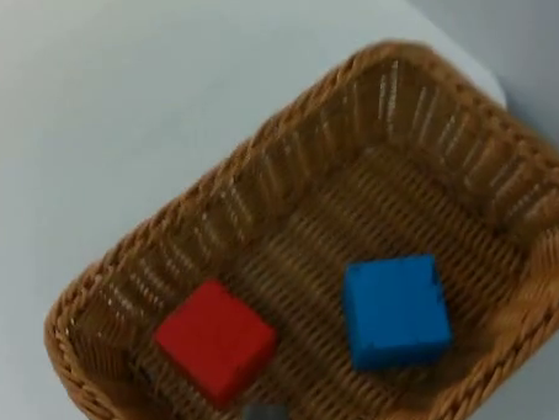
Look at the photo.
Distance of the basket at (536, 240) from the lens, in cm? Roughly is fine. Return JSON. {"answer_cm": 47}
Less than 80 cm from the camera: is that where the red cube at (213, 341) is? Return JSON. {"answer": true}
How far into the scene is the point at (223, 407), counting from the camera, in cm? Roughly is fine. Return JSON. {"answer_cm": 43}
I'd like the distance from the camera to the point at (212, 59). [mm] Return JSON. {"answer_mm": 558}
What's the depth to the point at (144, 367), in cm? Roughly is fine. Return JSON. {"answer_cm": 45}
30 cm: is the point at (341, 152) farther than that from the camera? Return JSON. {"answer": true}
